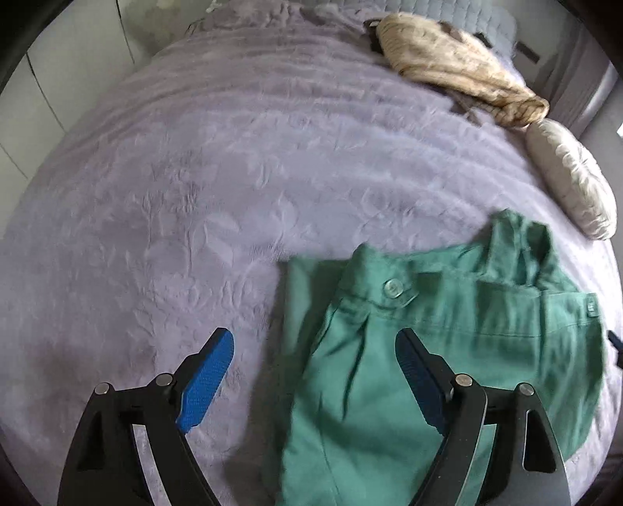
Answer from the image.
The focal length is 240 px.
### From where this photo was taken, how far away is pixel x=259, y=216, in inches? A rough figure will do. Say it as you would aloud.
Nine inches.

### the camera and pixel x=246, y=403 less than 10 inches apart? True or false?
True.

### How far is pixel x=256, y=295 from me, looking through this camera, in inches? A rough figure will do. Say it as you would aloud.
Eight inches.

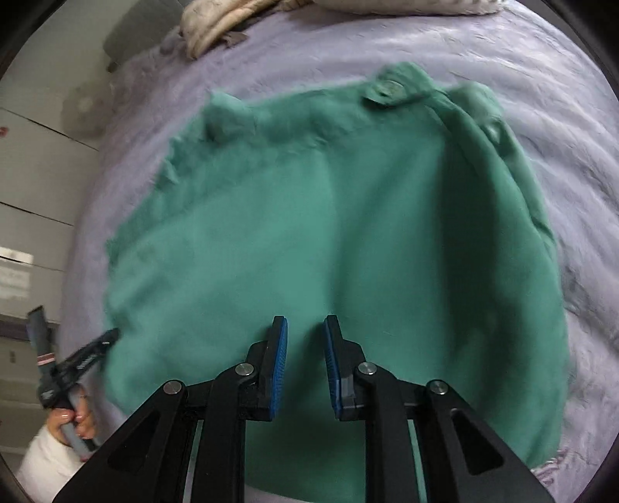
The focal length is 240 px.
### From where this photo was taken, how far away is pixel x=244, y=226, in inches? A rough figure will do. Say it as you would aloud.
Six inches.

### the camera and pixel x=368, y=279 less than 3 inches apart? True or false?
False.

### How far is pixel x=202, y=321 from me, looking through this camera, in inches? A rough figure will do. Say it as you would aloud.
Six inches.

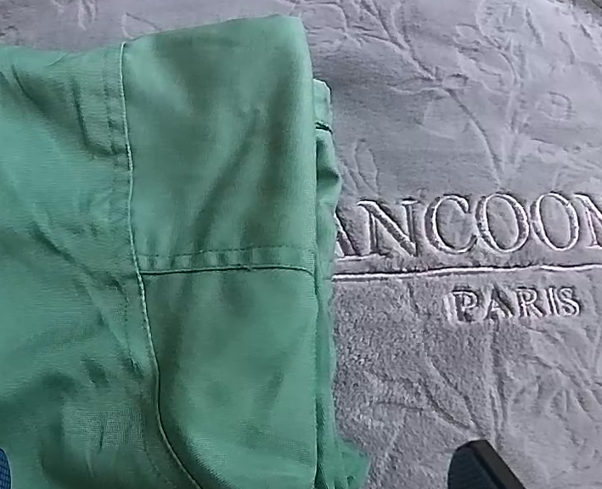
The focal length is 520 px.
### From where this photo was taken, how far away is pixel x=343, y=390, in inches? A rough figure will do. Say it as you would aloud.
Eight inches.

### the camera and pixel x=304, y=216 less than 4 inches apart? True or false?
False.

### How far is pixel x=271, y=200 from me, looking through this camera, in inches? A rough figure will do. Say it as you would aloud.
Seven inches.

